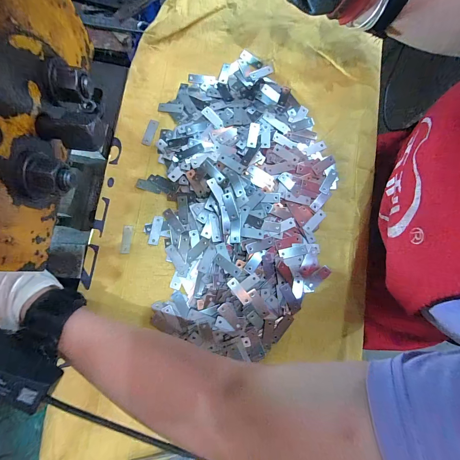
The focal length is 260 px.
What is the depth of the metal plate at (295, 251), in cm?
31.9
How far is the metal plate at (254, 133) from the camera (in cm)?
33.4
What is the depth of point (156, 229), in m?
0.316
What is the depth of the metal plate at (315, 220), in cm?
32.8
